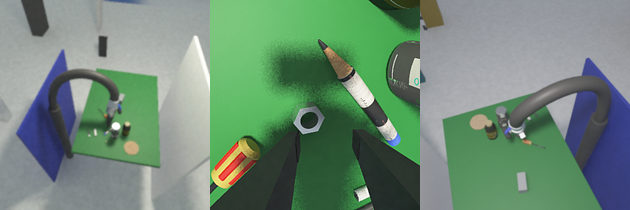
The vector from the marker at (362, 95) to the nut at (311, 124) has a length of 4.2 cm.
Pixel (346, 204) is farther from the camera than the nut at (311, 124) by 6.0 cm.
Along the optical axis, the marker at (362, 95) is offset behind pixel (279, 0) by 2.6 cm.
